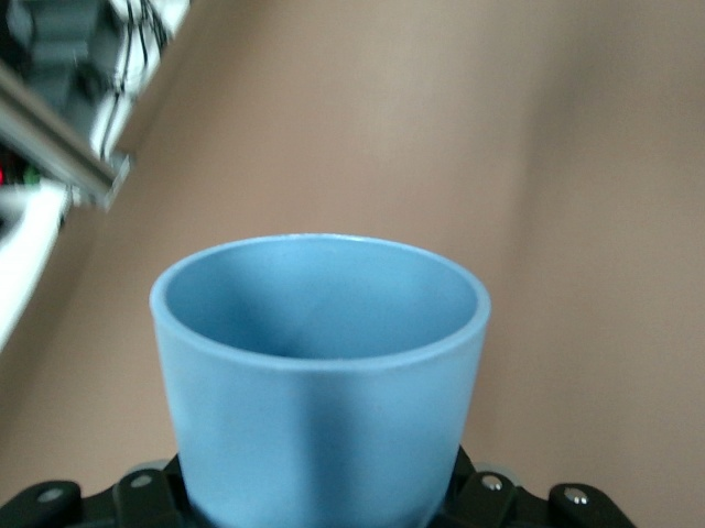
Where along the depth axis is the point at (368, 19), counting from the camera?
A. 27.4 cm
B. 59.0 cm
B.
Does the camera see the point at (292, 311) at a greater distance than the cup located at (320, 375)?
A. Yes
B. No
A.
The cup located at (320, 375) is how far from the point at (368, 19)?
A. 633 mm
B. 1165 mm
A.
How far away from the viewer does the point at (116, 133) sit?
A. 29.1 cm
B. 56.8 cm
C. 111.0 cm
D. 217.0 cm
B.
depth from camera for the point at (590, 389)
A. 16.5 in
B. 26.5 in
A.
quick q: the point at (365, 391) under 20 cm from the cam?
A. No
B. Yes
B.
